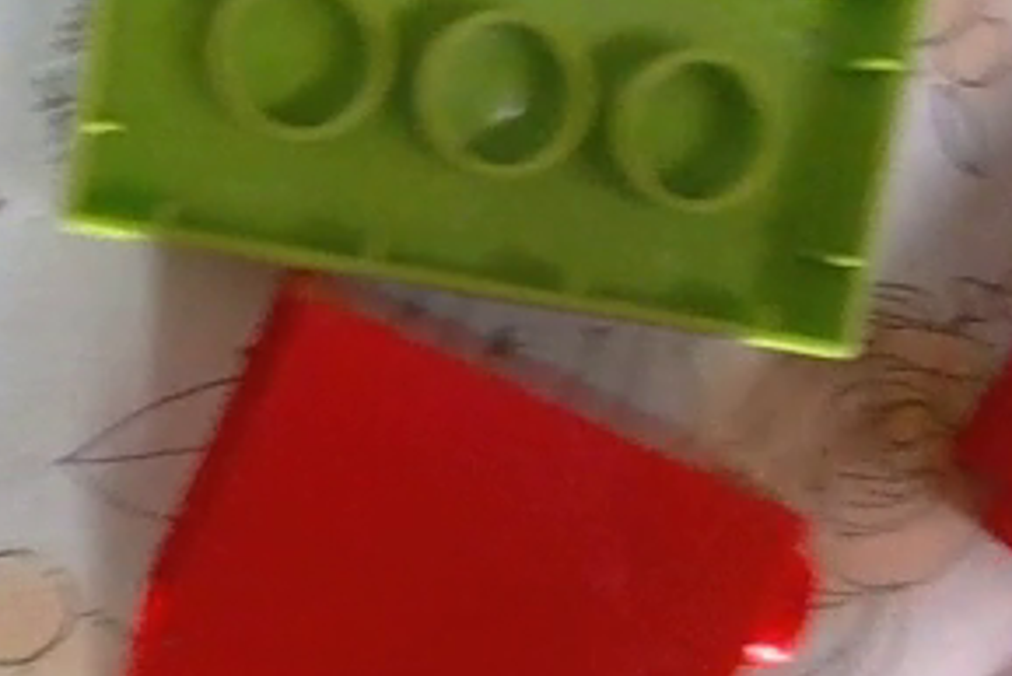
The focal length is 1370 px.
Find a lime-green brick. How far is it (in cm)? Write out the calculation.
Location: (376, 64)
Edge pixels: (100, 14), (887, 150)
Apparent size = sqrt((887 - 100)^2 + (150 - 14)^2) = 799 px
Actual size ≈ 6.3 cm
Depth = focal length * actual size / apparent size = 1370 * 6.3 / 799 = 10.8 cm
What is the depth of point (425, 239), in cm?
10.7
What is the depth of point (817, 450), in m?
0.13
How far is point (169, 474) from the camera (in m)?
0.12
